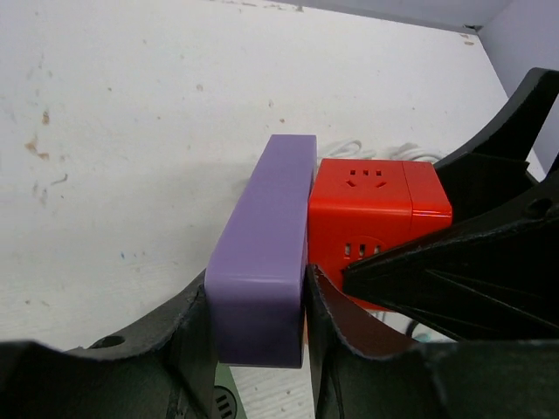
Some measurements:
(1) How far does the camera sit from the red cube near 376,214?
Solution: about 5.5 inches
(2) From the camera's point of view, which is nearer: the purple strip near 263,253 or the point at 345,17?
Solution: the purple strip near 263,253
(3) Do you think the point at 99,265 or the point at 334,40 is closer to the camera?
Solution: the point at 99,265
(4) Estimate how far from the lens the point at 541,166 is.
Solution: about 25.6 inches
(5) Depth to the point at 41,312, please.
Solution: about 10.8 inches
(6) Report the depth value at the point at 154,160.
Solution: about 13.9 inches
